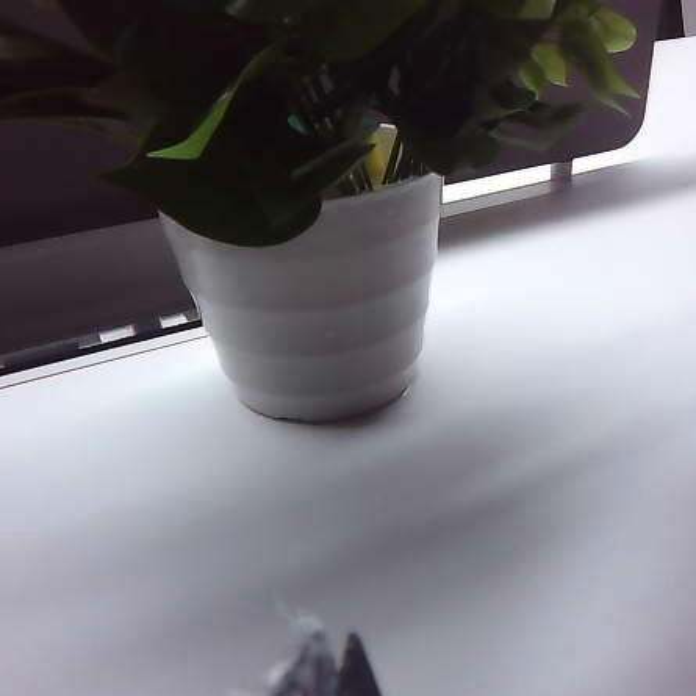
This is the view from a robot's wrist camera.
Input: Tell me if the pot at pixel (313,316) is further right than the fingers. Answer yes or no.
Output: no
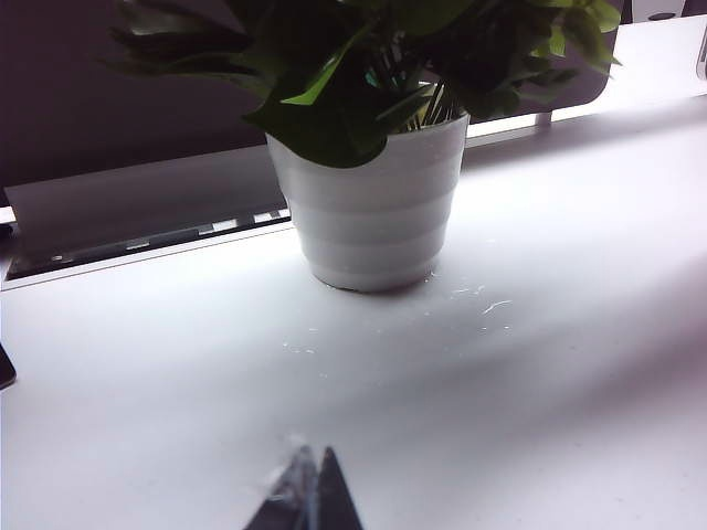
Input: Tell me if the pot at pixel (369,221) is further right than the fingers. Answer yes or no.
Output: yes
